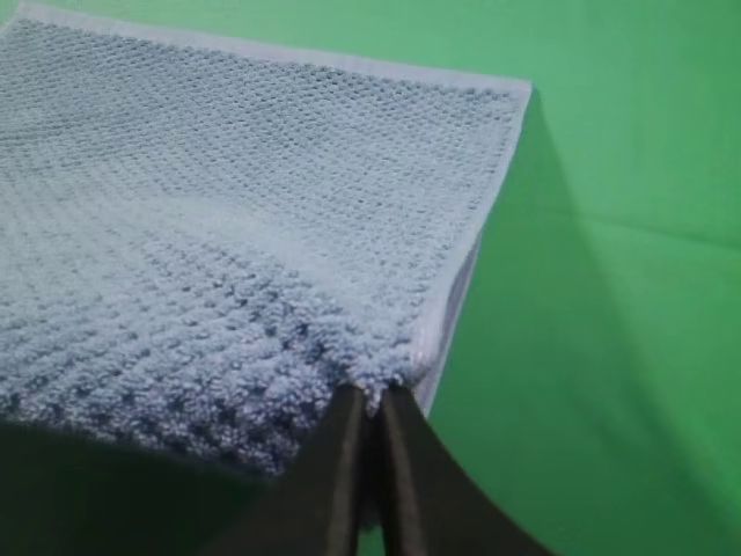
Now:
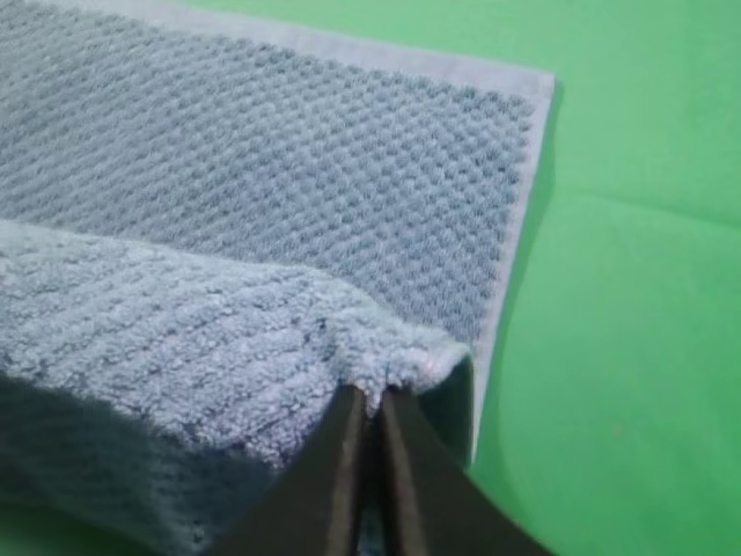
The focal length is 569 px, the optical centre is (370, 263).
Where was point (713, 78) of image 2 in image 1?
[648, 113]
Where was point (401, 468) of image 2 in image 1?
on the gripper
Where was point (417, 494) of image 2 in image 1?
on the gripper
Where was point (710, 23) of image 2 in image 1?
[645, 75]
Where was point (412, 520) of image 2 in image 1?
on the gripper
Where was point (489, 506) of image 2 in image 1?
on the gripper
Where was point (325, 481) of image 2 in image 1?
on the gripper
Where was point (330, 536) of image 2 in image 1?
on the gripper
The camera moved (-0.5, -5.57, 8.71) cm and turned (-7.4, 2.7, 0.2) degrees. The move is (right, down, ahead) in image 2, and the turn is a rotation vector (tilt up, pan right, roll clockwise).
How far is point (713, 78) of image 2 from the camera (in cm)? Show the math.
Match in image 1: (648, 113)
Lens distortion: small
Without the rotation = (648, 113) rotated by (7.4, -2.7, -0.2) degrees = (626, 35)
Disparity in x = 626 - 713 = -87 px
Pixels from centre = 626 - 370 = 256 px
Depth = (focal length × move right - pixels from centre × move ahead) / disparity = (569 × (-0.5) - 256 × 8.71) / (-87) = (-284.5 - 2229.76) / (-87) = -2514.26 / (-87) = 28.9 cm
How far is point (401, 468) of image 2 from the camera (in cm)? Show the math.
Match in image 1: it moves with the camera, so can't triangulate
Depth by eye ≈ 8.5 cm
